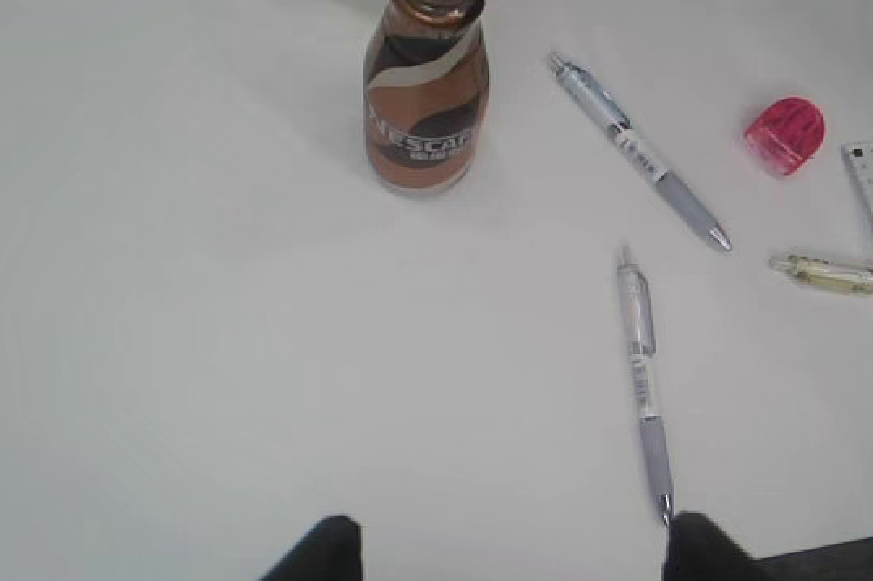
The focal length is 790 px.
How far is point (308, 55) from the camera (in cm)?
43.3
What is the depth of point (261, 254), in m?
0.404
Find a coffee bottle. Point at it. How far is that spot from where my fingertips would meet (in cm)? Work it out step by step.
Where the fingertips would meet: pixel (516, 572), depth ≈ 12.0 cm
Coffee bottle: pixel (425, 76), depth ≈ 32.5 cm
Forward = object depth − fingertip depth = 32.5 − 12.0 = 20.5 cm
Right of the fingertips ≈ -3.3 cm
Down from the fingertips ≈ -14.8 cm
Total distance = √(forward² + right² + down²) = √(20.5² + (-3.3)² + (-14.8)²) = 25.5 cm
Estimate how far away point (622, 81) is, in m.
0.461
